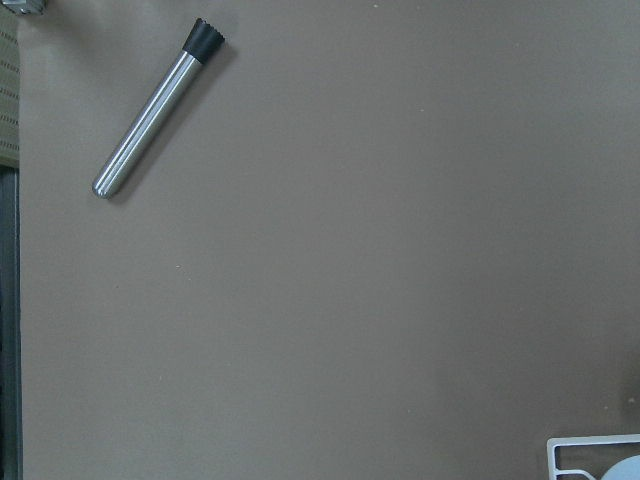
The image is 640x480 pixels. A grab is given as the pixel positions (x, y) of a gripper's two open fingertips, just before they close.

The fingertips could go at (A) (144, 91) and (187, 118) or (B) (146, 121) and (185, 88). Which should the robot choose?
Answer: A

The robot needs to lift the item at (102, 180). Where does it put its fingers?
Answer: [[141, 102], [175, 127]]

